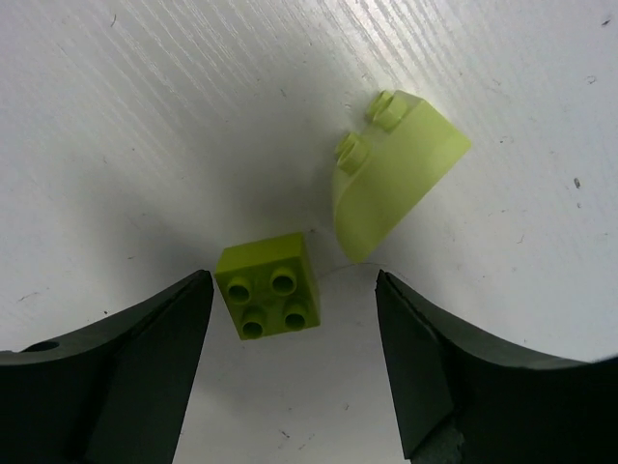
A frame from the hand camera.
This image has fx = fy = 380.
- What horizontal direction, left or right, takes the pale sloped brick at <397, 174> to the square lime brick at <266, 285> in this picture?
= left
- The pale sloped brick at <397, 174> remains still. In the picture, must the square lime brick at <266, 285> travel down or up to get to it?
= up
